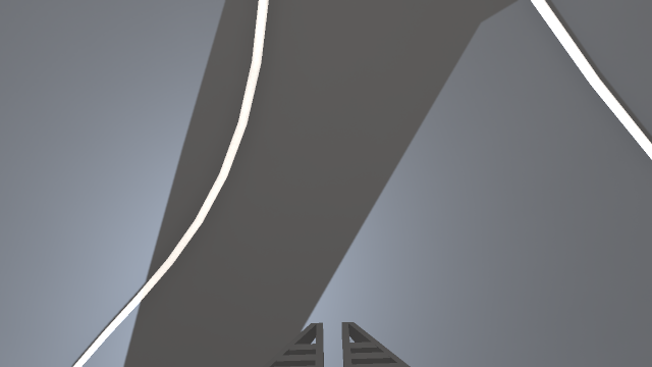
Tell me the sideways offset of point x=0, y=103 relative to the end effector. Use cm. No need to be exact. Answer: Left by 14 centimetres.
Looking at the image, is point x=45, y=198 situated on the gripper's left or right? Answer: Left.
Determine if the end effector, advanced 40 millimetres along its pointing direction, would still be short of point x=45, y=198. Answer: Yes.
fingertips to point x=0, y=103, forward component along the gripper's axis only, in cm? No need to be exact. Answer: Roughly 8 centimetres.
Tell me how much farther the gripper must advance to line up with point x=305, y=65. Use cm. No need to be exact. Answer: Roughly 8 centimetres.
